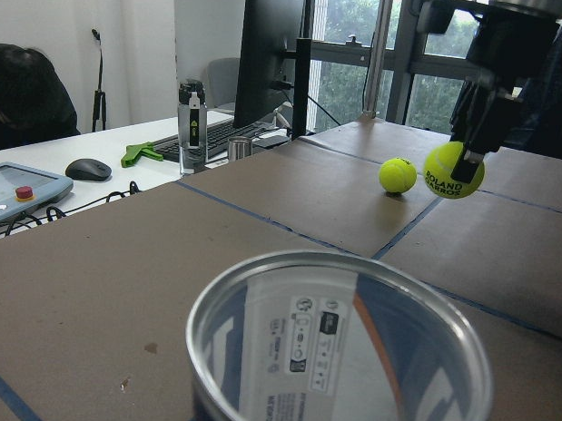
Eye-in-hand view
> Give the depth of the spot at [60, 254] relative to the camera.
Around 0.530 m.
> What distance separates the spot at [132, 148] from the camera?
Around 1.174 m.
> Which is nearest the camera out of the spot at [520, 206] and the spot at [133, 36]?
The spot at [520, 206].
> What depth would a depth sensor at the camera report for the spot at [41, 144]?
Around 1.207 m.
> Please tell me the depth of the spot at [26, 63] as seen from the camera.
Around 1.230 m.
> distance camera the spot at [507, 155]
Around 1.076 m.
